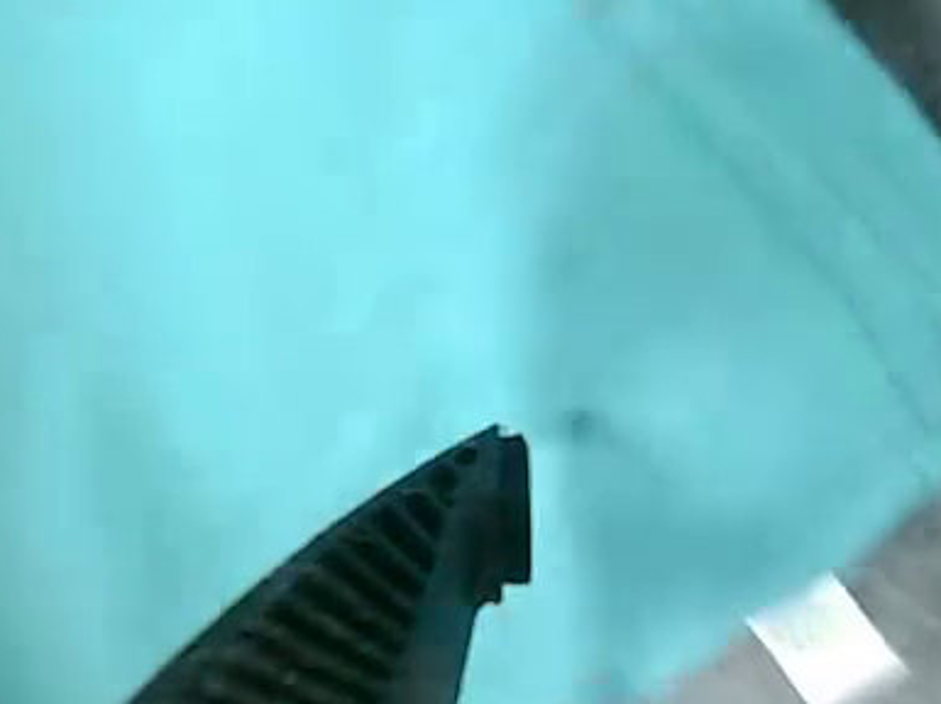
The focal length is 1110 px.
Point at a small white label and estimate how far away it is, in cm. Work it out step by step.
Location: (829, 649)
Edge pixels: (787, 677), (868, 617)
Apparent span = sqrt((868 - 787)^2 + (677 - 617)^2) = 101 px
Actual span: about 1.5 cm
Distance from the camera = focal length * actual span / apparent span = 1110 * 1.5 / 101 = 16.5 cm
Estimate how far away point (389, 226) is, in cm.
14.2
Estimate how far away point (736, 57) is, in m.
0.126
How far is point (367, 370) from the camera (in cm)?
14.8
